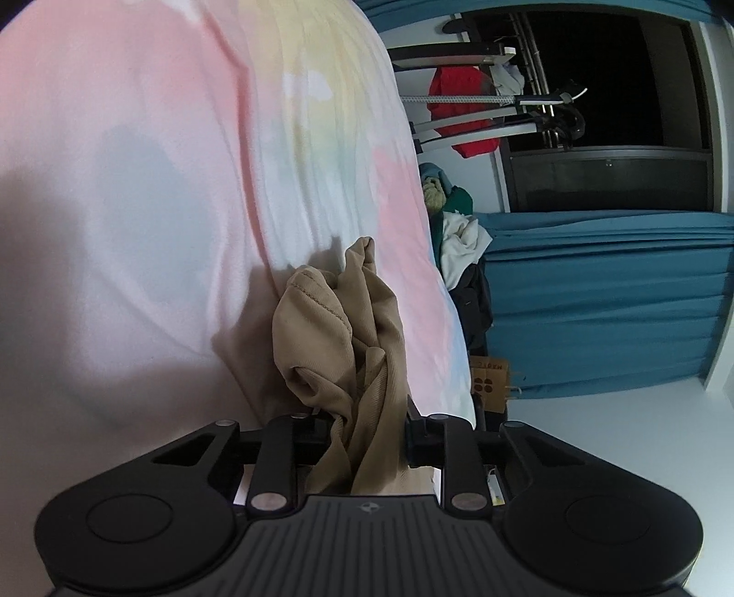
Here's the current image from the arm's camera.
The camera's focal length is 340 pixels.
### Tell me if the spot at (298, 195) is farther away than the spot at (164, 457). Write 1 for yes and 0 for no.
1

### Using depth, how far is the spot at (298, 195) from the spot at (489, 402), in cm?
Around 199.6 cm, point to point.

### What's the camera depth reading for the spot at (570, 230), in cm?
The spot at (570, 230) sits about 148.9 cm away.

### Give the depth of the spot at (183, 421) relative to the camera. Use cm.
That's 11.5 cm.

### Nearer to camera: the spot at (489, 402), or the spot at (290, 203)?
The spot at (290, 203) is closer.

